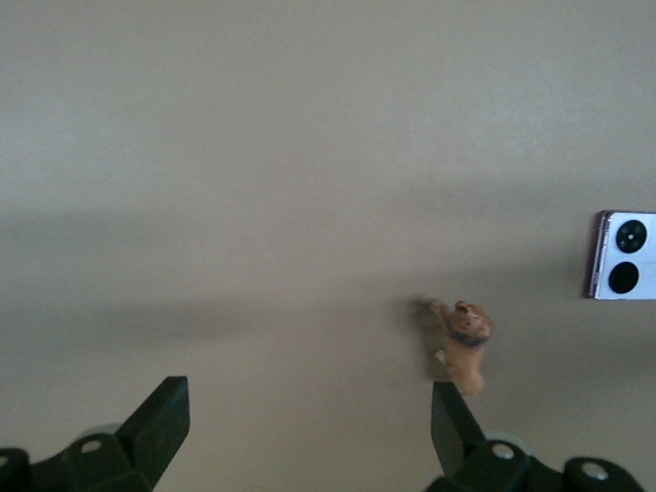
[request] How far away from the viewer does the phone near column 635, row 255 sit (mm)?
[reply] 384 millimetres or so.
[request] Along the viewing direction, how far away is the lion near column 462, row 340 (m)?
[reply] Somewhere near 0.352 metres.
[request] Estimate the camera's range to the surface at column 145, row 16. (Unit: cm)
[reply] Close to 33.0 centimetres.
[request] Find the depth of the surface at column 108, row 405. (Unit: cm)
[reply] Around 38.6 centimetres.
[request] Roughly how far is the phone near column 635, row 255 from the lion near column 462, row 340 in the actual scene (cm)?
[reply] About 19.4 centimetres.
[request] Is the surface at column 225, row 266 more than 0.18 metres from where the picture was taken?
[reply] yep
